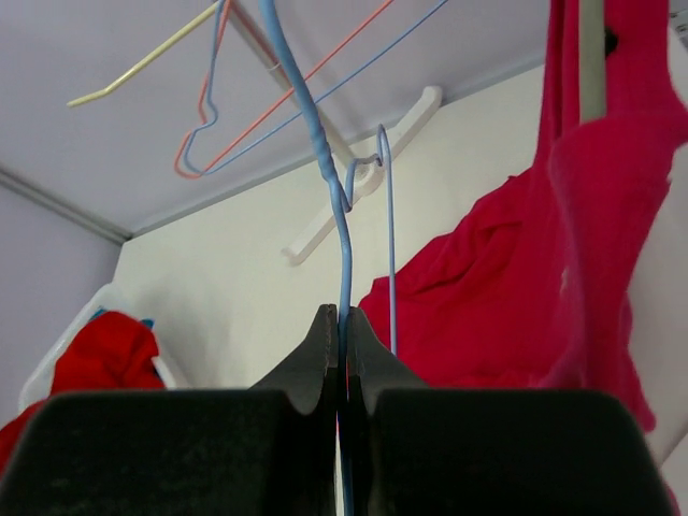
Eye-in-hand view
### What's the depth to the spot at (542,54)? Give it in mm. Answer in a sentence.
The spot at (542,54) is at a depth of 634 millimetres.

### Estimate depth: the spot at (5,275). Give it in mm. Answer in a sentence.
Relative to the camera, the spot at (5,275) sits at a depth of 811 millimetres.

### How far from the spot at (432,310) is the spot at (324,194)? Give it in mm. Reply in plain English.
Straight-line distance, the spot at (324,194) to the spot at (432,310): 318 millimetres.

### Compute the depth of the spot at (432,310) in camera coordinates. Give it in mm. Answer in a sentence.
Measured from the camera, the spot at (432,310) is 515 millimetres away.

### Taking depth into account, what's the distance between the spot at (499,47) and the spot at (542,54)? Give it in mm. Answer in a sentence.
The spot at (499,47) and the spot at (542,54) are 66 millimetres apart.

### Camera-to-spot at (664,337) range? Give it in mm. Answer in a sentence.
Seen from the camera, the spot at (664,337) lies at a depth of 399 millimetres.

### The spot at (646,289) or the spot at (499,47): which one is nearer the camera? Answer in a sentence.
Between the spot at (646,289) and the spot at (499,47), the one closer to the camera is the spot at (646,289).

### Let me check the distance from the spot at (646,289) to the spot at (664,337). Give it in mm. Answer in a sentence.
The 3D distance between the spot at (646,289) and the spot at (664,337) comes to 50 millimetres.

